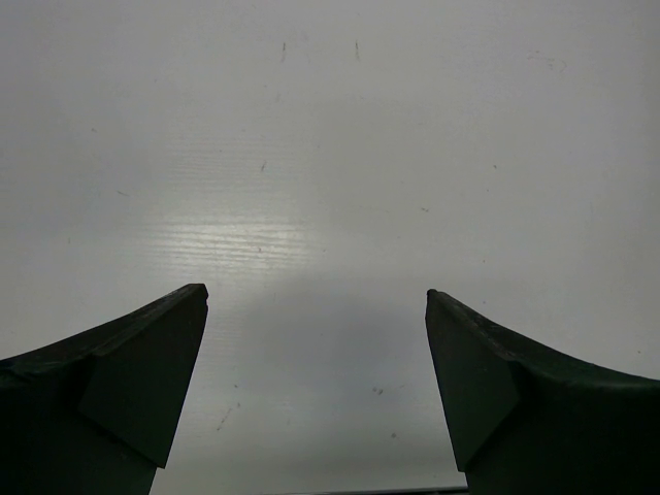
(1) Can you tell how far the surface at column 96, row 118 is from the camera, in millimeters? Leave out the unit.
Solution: 326
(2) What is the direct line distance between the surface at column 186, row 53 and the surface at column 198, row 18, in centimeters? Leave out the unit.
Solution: 3.3
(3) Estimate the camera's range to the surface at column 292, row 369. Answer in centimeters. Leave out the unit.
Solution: 33.4
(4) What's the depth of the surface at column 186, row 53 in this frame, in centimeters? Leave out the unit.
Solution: 33.7
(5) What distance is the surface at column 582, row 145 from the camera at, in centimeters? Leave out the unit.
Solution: 37.1
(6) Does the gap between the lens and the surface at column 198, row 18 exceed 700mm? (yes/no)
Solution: No
